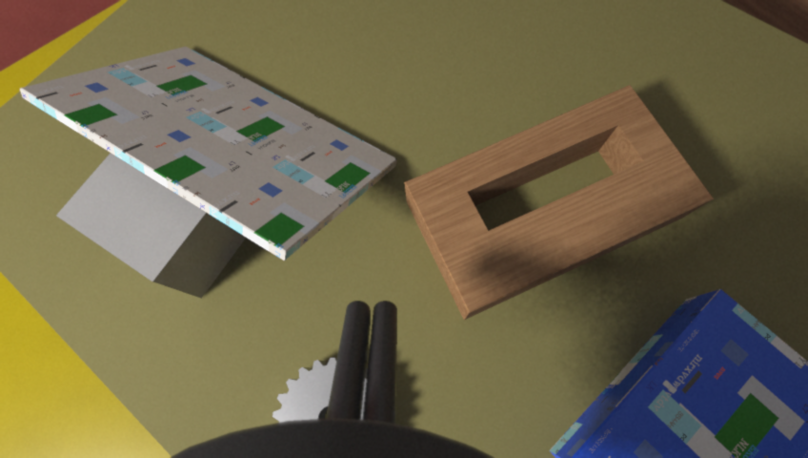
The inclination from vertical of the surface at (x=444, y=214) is 90 deg.
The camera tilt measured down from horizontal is 72 deg.
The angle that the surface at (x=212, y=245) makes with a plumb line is 0 deg.
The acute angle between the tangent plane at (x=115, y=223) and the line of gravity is 90 deg.
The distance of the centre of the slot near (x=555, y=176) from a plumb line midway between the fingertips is 10 centimeters.
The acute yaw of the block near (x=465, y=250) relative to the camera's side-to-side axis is 24 deg.
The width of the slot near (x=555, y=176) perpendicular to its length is 2 centimeters.
